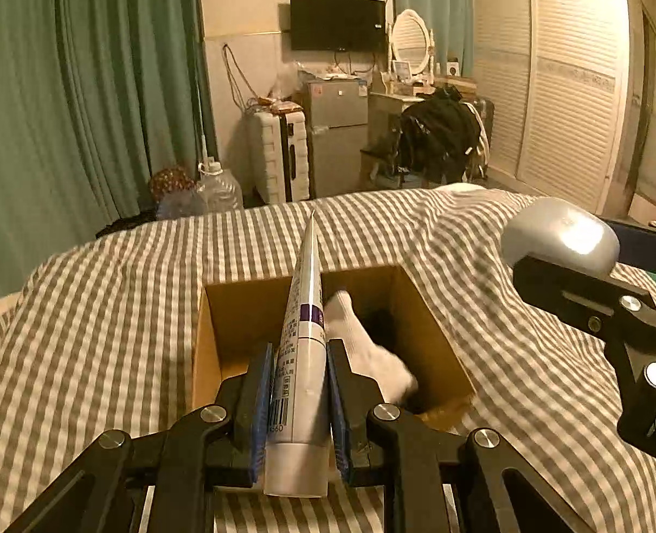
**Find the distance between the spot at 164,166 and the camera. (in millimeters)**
~2068 mm

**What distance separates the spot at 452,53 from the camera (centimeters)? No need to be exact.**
~228 cm

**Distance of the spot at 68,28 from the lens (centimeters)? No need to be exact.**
~114 cm

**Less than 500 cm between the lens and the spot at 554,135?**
Yes

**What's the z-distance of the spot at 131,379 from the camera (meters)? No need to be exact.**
~0.29 m

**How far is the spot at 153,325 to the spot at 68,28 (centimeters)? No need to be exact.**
~215 cm

